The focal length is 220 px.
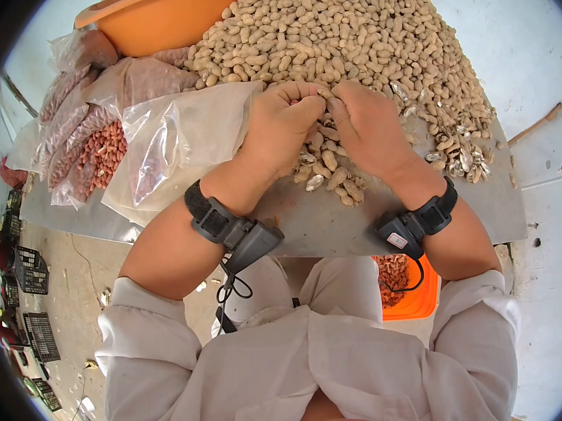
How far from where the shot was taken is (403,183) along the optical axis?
0.627 feet

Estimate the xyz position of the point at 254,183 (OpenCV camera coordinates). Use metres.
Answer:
(-0.026, -0.025, 0.205)

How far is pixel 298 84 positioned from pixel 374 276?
0.496 m

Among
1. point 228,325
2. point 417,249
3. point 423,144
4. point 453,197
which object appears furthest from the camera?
point 228,325

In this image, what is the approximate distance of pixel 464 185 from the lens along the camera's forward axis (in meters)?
0.272

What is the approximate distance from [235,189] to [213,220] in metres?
0.035

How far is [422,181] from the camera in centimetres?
18.6

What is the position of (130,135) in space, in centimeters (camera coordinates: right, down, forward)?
(-25.0, -12.1, 27.3)

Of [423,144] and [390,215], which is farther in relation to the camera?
[423,144]

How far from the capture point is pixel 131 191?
26.7 centimetres

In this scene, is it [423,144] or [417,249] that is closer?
[417,249]

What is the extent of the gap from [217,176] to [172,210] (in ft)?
0.197

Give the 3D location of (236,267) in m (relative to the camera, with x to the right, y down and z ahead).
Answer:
(-0.050, 0.062, 0.227)

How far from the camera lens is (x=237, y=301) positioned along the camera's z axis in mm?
474

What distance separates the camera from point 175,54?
0.310 metres

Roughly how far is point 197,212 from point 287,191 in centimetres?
12.2

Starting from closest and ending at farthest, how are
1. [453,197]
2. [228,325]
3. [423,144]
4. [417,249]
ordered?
[453,197], [417,249], [423,144], [228,325]

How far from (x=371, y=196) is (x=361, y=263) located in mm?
306

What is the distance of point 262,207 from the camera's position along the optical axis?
0.272 m

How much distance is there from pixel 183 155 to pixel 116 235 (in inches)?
7.51

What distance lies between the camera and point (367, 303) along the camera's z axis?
0.456 m

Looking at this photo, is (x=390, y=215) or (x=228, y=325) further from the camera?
(x=228, y=325)

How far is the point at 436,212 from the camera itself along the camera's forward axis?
0.183m
